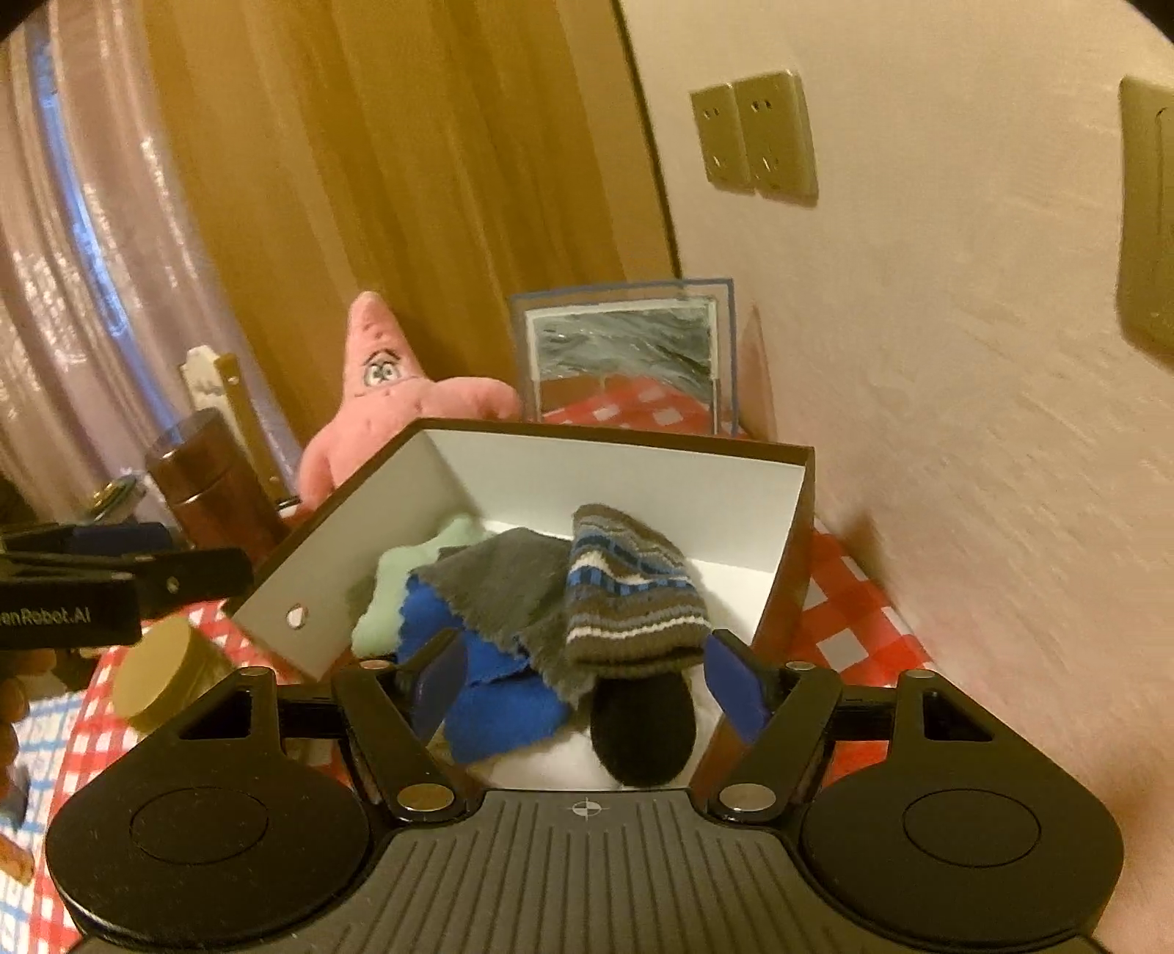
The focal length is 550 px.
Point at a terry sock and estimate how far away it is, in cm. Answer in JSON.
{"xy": [637, 621], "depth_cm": 31.1}
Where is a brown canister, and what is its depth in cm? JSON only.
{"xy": [205, 478], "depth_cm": 46.4}
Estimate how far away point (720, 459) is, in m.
0.344
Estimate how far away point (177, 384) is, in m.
1.276
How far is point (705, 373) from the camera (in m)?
0.450
